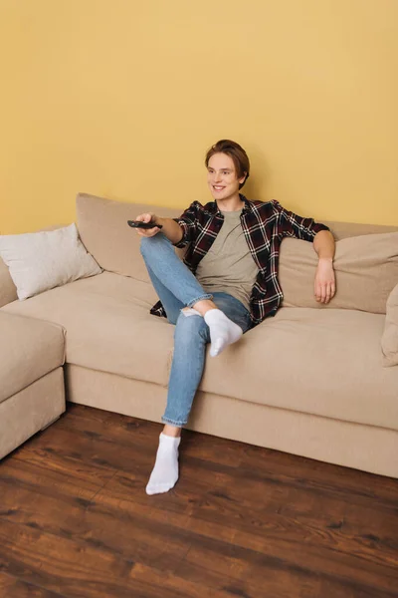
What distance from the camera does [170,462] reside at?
6.70 feet

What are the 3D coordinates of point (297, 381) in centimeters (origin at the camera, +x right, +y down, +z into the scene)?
(33, 28, 204)

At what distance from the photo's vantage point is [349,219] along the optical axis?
109 inches

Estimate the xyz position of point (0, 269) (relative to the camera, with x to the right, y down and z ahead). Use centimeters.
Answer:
(-90, -13, 273)

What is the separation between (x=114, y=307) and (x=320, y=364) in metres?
0.91

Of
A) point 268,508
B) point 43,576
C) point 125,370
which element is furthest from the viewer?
point 125,370

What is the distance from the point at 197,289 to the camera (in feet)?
7.18

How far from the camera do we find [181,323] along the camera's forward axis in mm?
2127

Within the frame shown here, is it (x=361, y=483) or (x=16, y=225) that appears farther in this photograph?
(x=16, y=225)

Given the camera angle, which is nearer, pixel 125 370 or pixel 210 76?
pixel 125 370

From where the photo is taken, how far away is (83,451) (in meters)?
2.21

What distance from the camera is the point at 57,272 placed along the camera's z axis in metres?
2.78

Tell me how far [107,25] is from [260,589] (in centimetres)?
262

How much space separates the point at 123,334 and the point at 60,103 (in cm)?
159

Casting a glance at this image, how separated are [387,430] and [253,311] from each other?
74 cm

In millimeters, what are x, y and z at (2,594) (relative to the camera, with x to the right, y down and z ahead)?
(-519, 779, 1580)

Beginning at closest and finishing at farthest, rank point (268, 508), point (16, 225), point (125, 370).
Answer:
point (268, 508), point (125, 370), point (16, 225)

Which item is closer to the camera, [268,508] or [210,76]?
[268,508]

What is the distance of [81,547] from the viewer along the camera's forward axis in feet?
5.71

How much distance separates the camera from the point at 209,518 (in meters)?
1.87

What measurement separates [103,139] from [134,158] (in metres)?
0.21

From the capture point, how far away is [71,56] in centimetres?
313

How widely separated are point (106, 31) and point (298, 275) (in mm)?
1596
